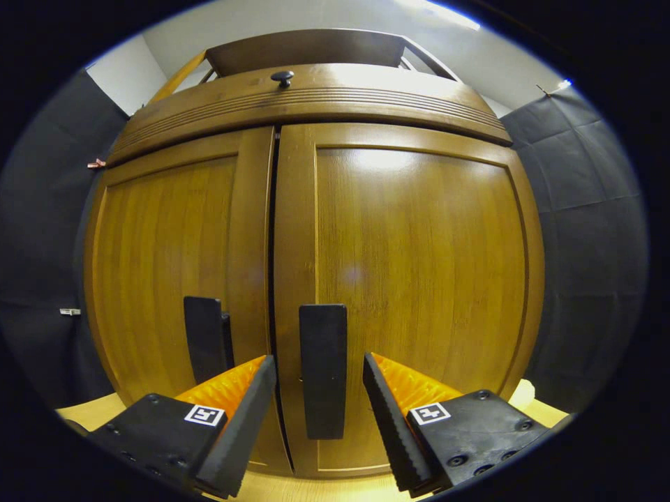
The surface at (468, 300) has a depth from the camera of 16.5 cm.
The distance from the camera to the surface at (229, 118) is 18.1 cm.
The estimated depth of the surface at (139, 252) from the camera is 16.5 cm.
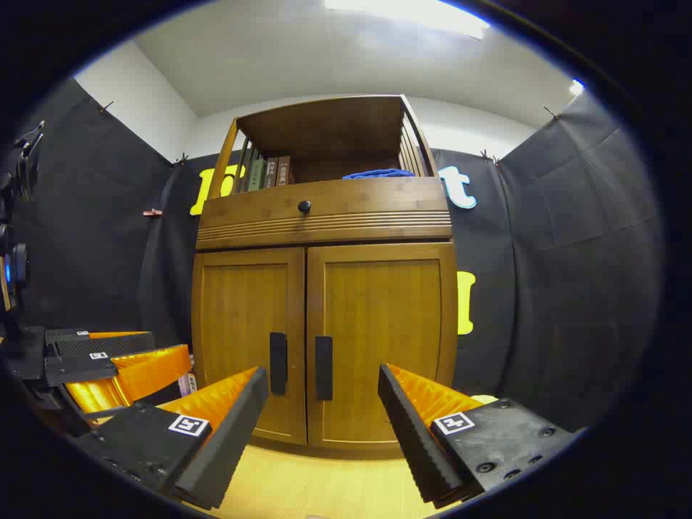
The surface at (268, 277) has a depth from the camera of 43.3 cm.
The distance from the camera to the surface at (195, 107) is 141.8 cm.
The estimated depth of the surface at (401, 142) from the camera is 77.2 cm.
